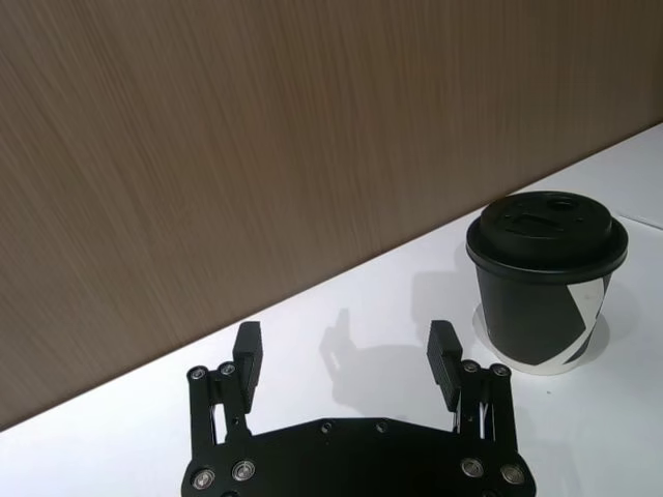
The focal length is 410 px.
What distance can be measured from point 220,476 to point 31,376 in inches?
12.21

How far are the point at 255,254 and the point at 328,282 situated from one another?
0.084 m

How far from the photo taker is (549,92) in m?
0.477

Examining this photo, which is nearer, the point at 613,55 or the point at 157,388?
the point at 157,388

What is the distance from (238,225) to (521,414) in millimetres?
262

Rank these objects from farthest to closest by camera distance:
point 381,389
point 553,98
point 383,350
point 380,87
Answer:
point 553,98 → point 380,87 → point 383,350 → point 381,389

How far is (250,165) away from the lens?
1.143 feet

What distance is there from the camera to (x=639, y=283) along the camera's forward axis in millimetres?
327

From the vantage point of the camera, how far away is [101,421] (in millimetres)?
318

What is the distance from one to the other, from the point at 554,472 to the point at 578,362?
0.085 metres

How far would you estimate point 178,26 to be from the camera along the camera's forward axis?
0.286 metres

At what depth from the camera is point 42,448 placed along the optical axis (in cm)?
30.6

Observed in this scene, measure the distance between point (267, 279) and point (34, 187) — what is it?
20.0 cm

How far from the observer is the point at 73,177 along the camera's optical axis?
29.2cm

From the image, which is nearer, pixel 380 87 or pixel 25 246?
pixel 25 246

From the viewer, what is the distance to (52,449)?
303 millimetres

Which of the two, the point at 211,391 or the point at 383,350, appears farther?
the point at 383,350

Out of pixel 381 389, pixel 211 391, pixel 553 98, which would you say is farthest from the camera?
pixel 553 98

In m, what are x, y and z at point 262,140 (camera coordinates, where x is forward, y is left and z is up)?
(0.345, 0.057, 0.093)

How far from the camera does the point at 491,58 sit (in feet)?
1.380

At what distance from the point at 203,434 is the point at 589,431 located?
0.723ft

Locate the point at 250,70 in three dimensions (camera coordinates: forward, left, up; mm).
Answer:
(319, 63, 141)

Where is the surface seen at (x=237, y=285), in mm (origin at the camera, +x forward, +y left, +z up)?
(386, 88, -33)
